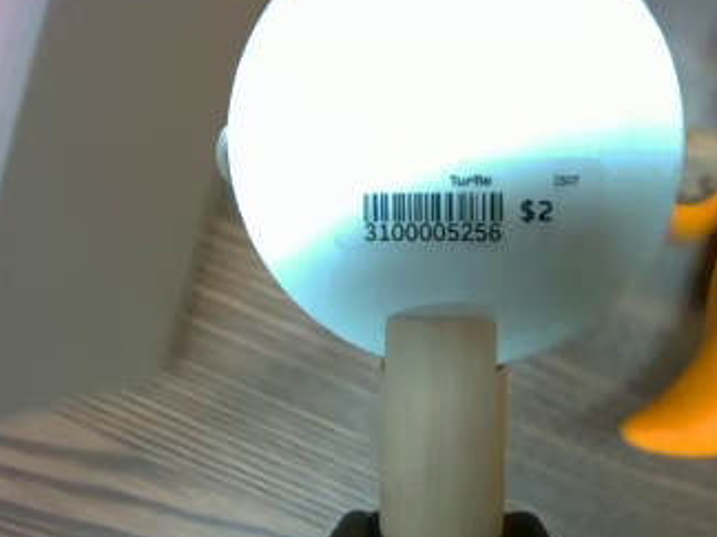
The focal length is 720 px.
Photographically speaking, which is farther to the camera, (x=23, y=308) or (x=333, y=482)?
(x=333, y=482)

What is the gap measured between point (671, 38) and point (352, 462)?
0.493 ft

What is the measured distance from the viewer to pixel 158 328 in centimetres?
21.0

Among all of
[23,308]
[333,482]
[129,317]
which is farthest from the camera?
[333,482]

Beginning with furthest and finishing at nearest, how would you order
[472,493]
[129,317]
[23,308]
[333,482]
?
[333,482] → [129,317] → [23,308] → [472,493]

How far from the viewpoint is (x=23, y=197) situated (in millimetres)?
141

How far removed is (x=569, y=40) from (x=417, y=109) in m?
0.020

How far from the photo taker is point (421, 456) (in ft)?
0.269

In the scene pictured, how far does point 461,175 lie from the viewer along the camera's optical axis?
8.4 centimetres

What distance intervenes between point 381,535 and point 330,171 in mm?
44

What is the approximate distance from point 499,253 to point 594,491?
0.451ft

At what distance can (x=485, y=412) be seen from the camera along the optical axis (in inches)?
3.28

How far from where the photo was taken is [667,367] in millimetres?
189

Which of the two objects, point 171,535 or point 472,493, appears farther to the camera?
point 171,535

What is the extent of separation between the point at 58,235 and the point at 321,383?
89mm

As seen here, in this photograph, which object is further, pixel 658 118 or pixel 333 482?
pixel 333 482

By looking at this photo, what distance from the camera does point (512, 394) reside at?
0.200 meters

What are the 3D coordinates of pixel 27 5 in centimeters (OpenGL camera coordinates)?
(-5.6, 4.5, -13.0)

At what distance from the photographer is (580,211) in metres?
0.083

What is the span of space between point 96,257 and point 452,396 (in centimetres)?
11.4

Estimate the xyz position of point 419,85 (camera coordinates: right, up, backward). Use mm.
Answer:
(7, 21, -84)

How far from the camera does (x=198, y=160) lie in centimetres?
20.2

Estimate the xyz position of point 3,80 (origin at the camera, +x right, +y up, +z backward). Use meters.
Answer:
(-0.061, 0.032, -0.132)
